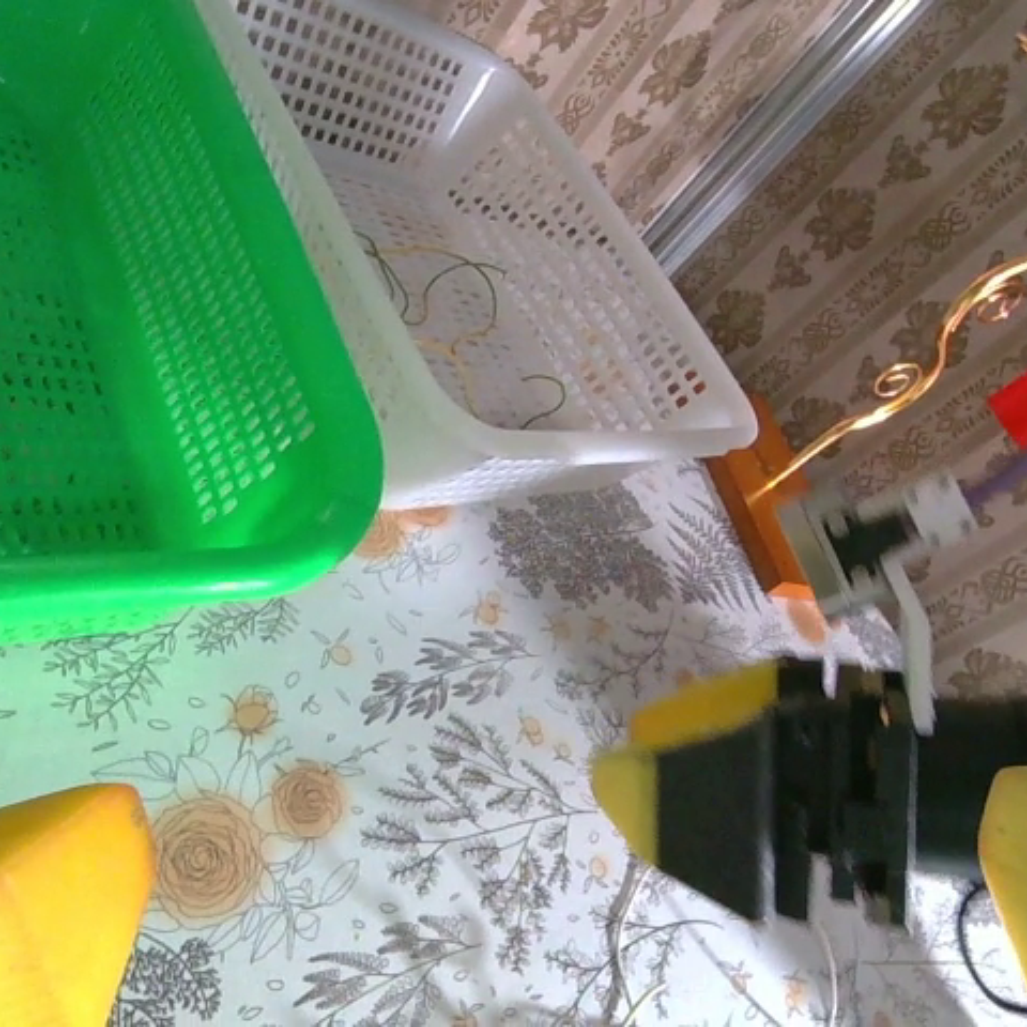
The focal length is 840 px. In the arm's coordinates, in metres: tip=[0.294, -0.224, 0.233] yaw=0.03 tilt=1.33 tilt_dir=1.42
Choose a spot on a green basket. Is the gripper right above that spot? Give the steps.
Green basket: pixel (140, 439)
Where the gripper would land: below the picture
Offset right in the picture ≈ -0.066 m
Offset up in the picture ≈ 0.225 m
Picture right, in the arm's axes = (cos(yaw), sin(yaw)) = (cos(0.03), sin(0.03)) = (1.000, 0.030)
Picture up, in the arm's axes = (-sin(yaw), cos(yaw)) = (-0.030, 1.000)
Move = offset right * picture right + offset up * picture up = -0.066 * (1.000, 0.030) + 0.225 * (-0.030, 1.000) = (-0.073, 0.223) m
New position = tip + move = (0.294, -0.224) + (-0.073, 0.223) = (0.221, -0.001) m
Length of the move = sqrt((-0.073)^2 + 0.223^2) = 0.235 m
Lined up (within 0.02 m)? 0.235 >= 0.02, so no
